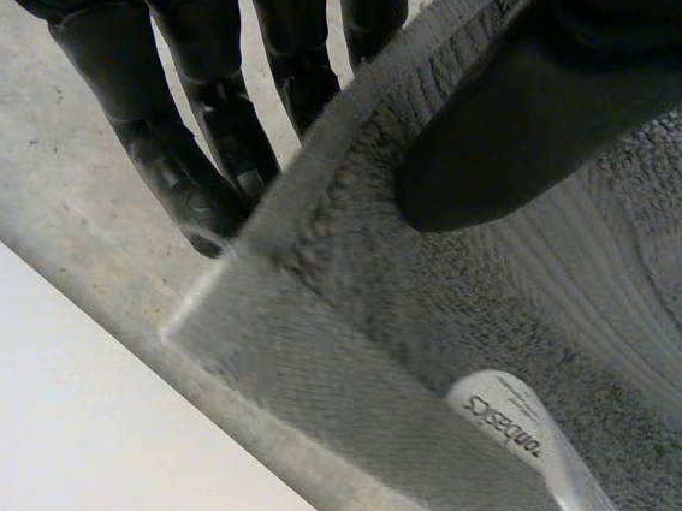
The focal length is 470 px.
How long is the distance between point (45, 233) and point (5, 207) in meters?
0.071

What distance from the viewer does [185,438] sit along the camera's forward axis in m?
0.651

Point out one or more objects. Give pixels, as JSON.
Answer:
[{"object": "towel", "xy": [367, 366]}, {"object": "white label", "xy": [510, 425]}]

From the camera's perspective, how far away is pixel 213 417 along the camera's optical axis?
674 millimetres

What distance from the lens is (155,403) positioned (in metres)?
0.660

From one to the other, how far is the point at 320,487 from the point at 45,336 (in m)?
0.440

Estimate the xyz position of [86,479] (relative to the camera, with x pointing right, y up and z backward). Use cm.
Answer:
(-33.7, -29.7, -62.7)

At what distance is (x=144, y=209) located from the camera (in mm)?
693

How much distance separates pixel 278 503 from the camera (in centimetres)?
64.0

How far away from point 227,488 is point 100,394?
218mm

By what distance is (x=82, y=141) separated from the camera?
69.8cm

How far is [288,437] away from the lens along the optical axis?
672 millimetres

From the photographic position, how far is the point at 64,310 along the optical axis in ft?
2.217

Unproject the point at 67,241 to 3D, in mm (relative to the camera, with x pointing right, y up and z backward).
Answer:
(-398, 21, -697)

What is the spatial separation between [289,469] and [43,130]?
60.9 centimetres
